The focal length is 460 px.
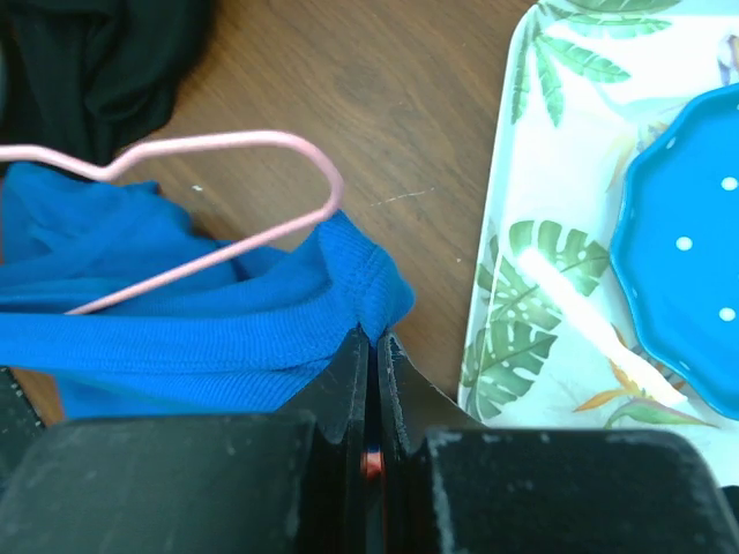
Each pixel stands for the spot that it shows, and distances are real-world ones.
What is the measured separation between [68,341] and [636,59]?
345mm

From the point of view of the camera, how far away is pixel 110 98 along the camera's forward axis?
13.38 inches

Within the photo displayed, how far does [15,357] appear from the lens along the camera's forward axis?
7.24 inches

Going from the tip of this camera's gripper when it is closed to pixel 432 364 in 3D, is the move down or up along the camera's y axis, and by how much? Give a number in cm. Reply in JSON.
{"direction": "down", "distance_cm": 3.5}

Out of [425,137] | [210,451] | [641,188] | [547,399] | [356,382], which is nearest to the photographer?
[210,451]

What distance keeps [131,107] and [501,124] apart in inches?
10.98

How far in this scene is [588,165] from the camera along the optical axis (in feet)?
0.93

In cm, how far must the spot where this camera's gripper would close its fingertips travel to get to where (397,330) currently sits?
15.9

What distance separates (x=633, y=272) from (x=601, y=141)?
8.7cm

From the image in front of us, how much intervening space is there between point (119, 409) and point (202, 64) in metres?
0.27

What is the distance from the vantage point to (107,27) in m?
0.33

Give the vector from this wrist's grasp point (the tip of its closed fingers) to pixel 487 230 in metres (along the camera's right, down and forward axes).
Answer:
(0.069, -0.052, 0.134)

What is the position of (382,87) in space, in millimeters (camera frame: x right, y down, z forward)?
(3, -140, 322)

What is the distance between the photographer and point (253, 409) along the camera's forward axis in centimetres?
15.5

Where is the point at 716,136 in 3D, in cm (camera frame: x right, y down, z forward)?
(19.3, -8.4, 25.6)

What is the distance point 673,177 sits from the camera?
0.26 m

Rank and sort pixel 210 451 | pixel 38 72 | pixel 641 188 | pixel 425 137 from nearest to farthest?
pixel 210 451 < pixel 641 188 < pixel 425 137 < pixel 38 72

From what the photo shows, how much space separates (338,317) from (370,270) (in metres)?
0.02

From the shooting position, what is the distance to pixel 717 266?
0.25 m

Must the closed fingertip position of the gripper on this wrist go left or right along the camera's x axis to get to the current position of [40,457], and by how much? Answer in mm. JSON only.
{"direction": "left", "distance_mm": 23}

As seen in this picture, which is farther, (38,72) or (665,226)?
(38,72)

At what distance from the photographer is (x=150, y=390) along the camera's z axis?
0.556ft

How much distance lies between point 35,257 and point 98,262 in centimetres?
6.6

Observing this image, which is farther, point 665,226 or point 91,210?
point 91,210

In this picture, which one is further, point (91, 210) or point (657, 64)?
point (91, 210)

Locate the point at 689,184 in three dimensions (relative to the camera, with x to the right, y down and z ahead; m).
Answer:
(0.179, -0.058, 0.258)

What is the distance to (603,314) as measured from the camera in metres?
0.28
